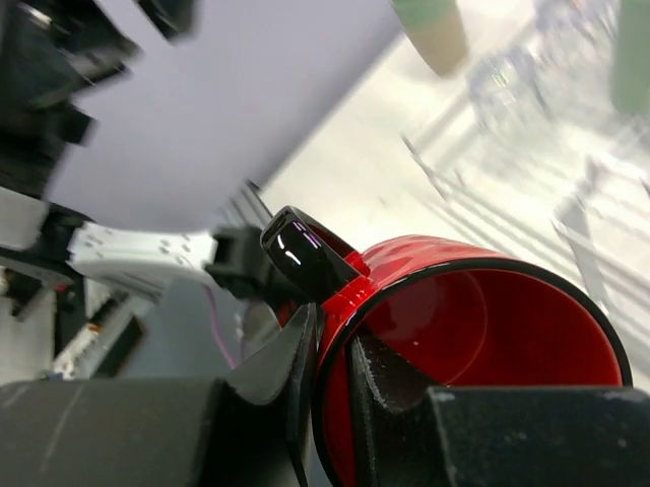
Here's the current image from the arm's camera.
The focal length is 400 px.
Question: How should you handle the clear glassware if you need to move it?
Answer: Grip it gently and set it down slowly, since glass can chip or break.

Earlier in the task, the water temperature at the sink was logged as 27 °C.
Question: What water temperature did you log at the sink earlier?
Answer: The water temperature was logged as 27 °C.

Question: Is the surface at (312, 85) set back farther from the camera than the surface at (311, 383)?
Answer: Yes.

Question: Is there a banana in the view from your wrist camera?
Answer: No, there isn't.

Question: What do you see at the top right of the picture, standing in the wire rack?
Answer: Clear glasses are standing in the rack there.

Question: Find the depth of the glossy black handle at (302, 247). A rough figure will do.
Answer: 0.11 m.

